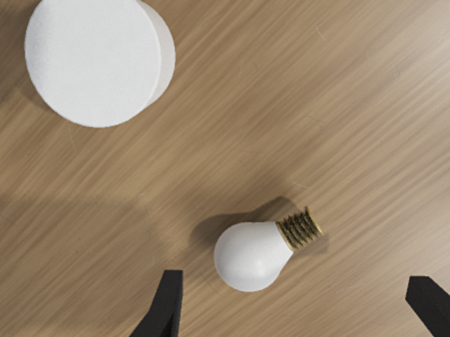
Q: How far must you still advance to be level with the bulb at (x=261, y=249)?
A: 1.6 centimeters forward.
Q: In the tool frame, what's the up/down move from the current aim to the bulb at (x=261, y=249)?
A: 0.5 centimeters up relative to the gripper axis.
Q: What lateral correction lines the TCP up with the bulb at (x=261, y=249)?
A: I'd say 0.9 centimeters left.
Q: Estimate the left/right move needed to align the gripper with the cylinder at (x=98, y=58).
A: Close to 6.3 centimeters left.
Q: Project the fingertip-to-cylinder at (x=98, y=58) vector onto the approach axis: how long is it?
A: Around 0.6 centimeters to go.
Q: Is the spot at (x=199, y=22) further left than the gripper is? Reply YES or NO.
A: YES
